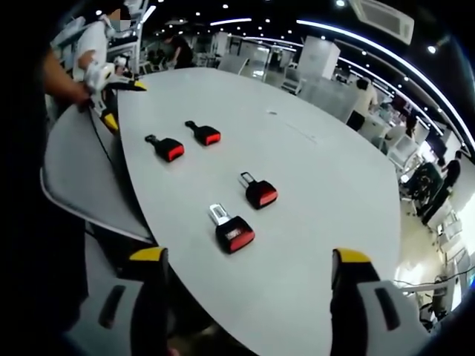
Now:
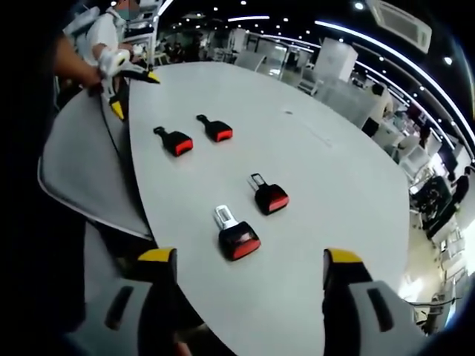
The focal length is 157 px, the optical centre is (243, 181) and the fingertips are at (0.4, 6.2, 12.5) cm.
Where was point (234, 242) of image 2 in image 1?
[230, 236]
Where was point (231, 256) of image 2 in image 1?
[228, 250]
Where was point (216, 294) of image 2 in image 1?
[218, 286]
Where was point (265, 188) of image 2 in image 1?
[254, 185]
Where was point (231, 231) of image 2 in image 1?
[227, 226]
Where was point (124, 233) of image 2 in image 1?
[125, 236]
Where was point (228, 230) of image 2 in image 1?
[223, 225]
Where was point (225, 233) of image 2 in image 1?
[221, 228]
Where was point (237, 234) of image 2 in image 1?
[233, 228]
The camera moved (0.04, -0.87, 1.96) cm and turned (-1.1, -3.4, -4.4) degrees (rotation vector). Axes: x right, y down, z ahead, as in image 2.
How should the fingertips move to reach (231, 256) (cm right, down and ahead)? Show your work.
Same point in image 1: (228, 250)
Lens distortion: too large to triangulate
Depth ≈ 20.0 cm
Right of the camera ≈ -1.7 cm
Down from the camera ≈ 10.5 cm
From the fingertips = (right, down, depth) − fingertips = (-1.7, 10.5, 20.0) − (0.4, 6.2, 12.5) = (-2.1, 4.3, 7.5) cm
Would closing now pinch that exact spot? no
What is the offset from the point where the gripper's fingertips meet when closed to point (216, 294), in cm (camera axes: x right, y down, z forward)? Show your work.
Same point in image 1: (218, 286)
Lens distortion: too large to triangulate
Depth ≈ 16.9 cm
Right of the camera ≈ -3.6 cm
Down from the camera ≈ 15.2 cm
From the fingertips = (right, down, depth) − fingertips = (-3.6, 15.2, 16.9) − (0.4, 6.2, 12.5) = (-4.0, 9.0, 4.4) cm
Would closing now pinch that exact spot? no
